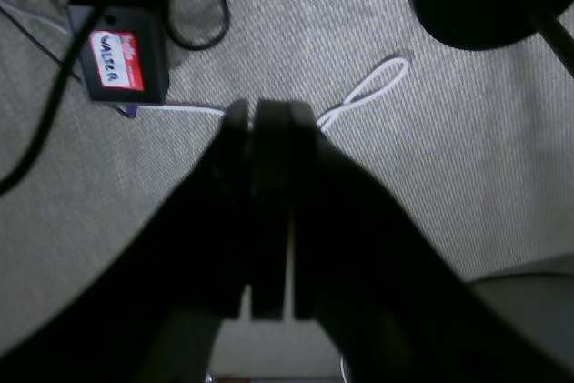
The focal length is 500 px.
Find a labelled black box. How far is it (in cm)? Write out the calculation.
Pixel: (119, 61)
Edges: (81, 49), (166, 49)
Apparent size = 166 - 81 = 85 px
Real size ~ 9.8 cm
Depth = focal length * real size / apparent size = 500 * 9.8 / 85 = 57.6 cm
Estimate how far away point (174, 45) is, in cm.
64.0
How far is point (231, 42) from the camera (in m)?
0.638
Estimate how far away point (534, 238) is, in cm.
100.2
